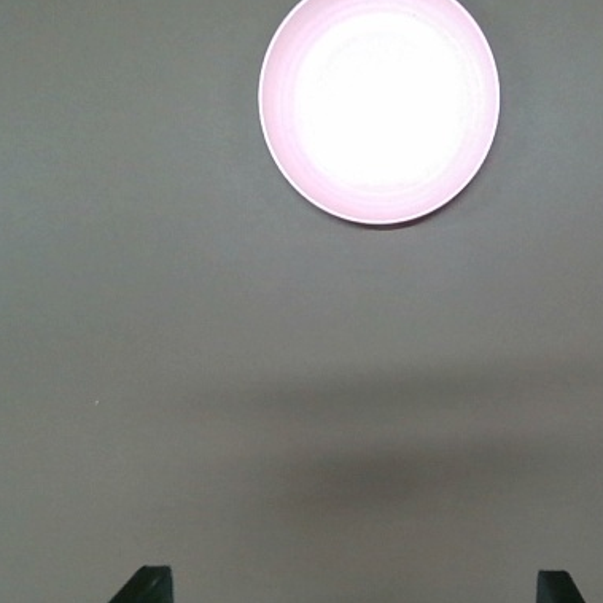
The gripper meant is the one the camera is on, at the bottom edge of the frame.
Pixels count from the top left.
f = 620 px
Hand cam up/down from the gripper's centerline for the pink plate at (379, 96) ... Up
